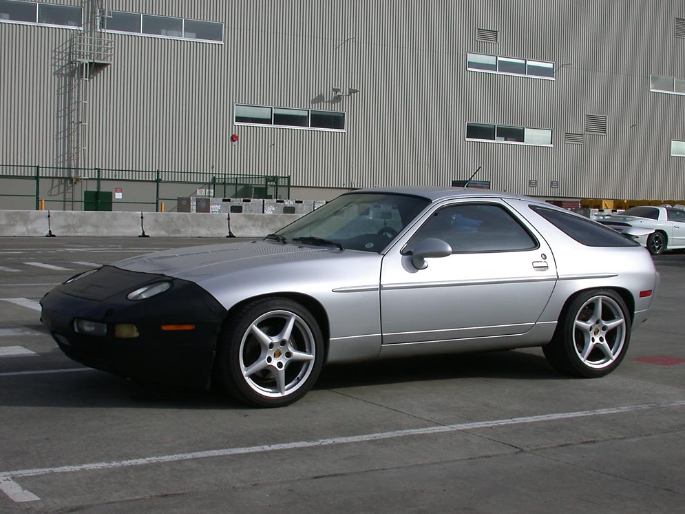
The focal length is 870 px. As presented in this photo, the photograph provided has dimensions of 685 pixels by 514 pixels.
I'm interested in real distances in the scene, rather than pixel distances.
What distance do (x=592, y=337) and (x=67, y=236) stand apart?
21.0 meters

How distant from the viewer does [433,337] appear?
5.92 metres

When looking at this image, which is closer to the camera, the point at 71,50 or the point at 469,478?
the point at 469,478

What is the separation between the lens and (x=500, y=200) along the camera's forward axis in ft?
21.8

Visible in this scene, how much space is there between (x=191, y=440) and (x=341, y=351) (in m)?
1.29

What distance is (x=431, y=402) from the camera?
5.78 m

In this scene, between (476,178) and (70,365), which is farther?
(476,178)

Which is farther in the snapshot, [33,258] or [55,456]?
[33,258]

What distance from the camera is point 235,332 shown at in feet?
17.0

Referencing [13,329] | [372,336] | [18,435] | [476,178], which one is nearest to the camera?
[18,435]

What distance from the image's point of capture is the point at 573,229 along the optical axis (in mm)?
6836

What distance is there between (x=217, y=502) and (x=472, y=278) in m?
2.85

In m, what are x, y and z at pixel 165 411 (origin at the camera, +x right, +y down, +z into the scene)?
(-1.08, 0.94, 5.28)

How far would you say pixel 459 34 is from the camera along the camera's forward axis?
39.4 meters

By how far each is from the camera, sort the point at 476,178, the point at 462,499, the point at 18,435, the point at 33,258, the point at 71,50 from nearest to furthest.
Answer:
the point at 462,499, the point at 18,435, the point at 33,258, the point at 71,50, the point at 476,178

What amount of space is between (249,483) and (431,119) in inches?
1432

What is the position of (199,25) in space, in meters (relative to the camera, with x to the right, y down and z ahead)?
(-5.81, -9.41, 35.42)

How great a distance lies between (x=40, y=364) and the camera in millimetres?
6648

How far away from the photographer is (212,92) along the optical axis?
3579 centimetres

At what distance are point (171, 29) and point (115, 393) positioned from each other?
103 ft

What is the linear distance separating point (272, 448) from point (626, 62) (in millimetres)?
42688

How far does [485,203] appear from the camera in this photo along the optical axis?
6555 millimetres

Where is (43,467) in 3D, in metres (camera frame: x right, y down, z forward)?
(-1.44, 1.01, 4.16)
